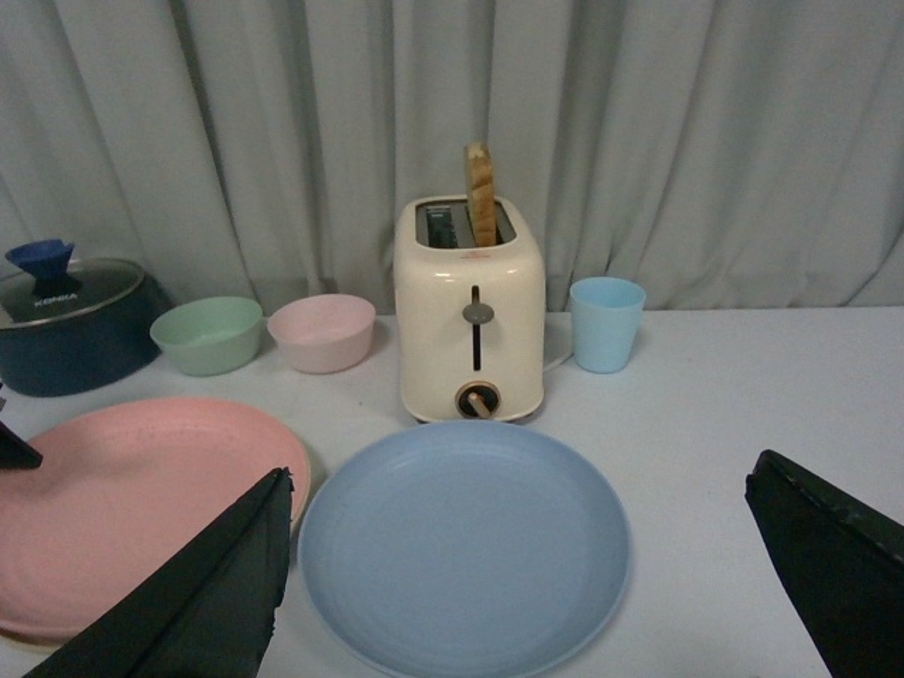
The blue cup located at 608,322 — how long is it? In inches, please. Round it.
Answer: 4in
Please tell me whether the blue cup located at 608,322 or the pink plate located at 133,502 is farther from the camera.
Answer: the blue cup
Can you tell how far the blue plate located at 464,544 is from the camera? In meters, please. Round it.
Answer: 0.41m
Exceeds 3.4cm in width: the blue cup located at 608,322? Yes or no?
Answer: yes
